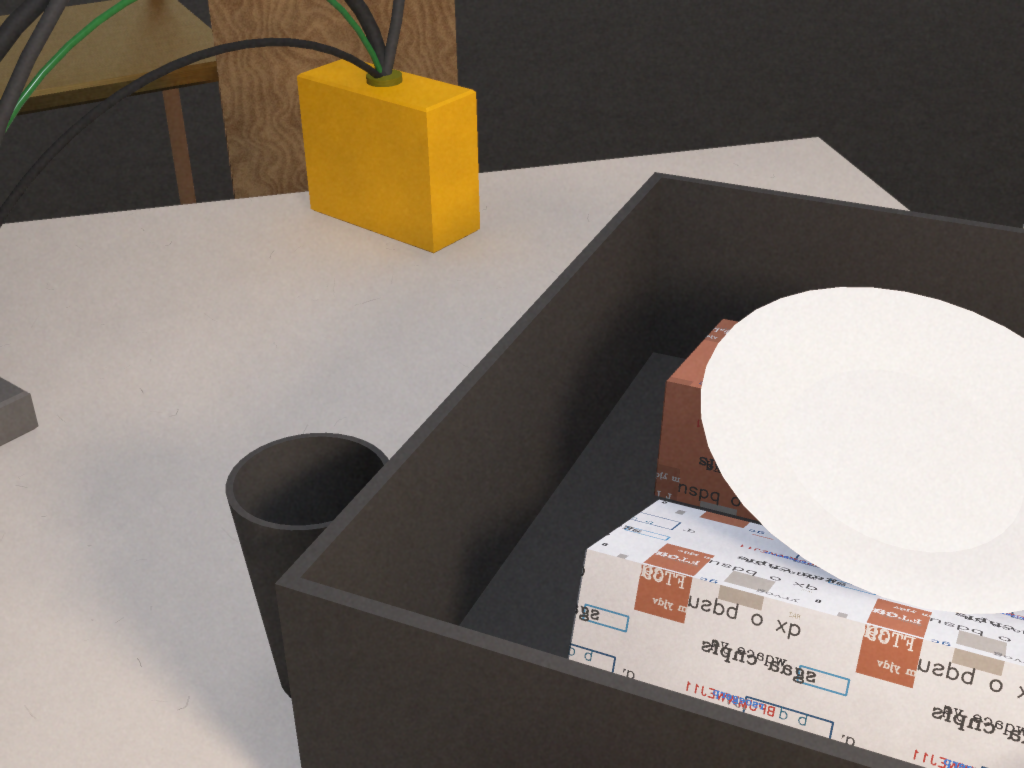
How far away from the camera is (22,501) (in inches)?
27.22

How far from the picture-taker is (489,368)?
1.860ft

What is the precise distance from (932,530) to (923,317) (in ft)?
0.388

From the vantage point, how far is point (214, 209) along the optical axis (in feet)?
3.336

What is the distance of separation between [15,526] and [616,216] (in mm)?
357

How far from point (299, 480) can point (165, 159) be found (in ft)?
7.750

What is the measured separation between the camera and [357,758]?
475 mm

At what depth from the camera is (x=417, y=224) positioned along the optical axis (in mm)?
938

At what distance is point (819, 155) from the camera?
43.05 inches

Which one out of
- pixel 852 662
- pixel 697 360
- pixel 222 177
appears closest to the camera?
pixel 852 662

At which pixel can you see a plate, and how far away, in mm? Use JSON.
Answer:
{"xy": [879, 441], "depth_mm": 557}

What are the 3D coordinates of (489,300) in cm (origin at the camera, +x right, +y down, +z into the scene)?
(-1.5, -5.7, 87.9)

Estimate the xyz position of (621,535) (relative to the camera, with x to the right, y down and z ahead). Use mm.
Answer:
(44, 60, 514)

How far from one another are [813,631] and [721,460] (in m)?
0.087

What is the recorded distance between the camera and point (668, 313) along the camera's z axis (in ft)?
2.592

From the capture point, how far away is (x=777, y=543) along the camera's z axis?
0.536 m

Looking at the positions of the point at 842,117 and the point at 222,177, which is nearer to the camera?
the point at 222,177
